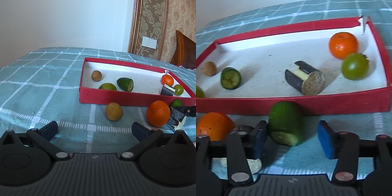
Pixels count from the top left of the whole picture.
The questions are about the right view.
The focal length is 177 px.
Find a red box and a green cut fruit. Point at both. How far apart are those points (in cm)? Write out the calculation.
Red box: at (341, 107), depth ≈ 16.4 cm
Green cut fruit: at (286, 126), depth ≈ 14.5 cm
Offset in the image plane ≈ 5.3 cm
Depth offset = 16.4 − 14.5 = 1.9 cm
Distance = √(offset in the image plane² + depth offset²) = √(5.3² + 1.9²) = 5.6 cm
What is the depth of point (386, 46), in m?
0.257
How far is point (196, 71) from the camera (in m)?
0.301
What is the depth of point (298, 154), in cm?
15.0
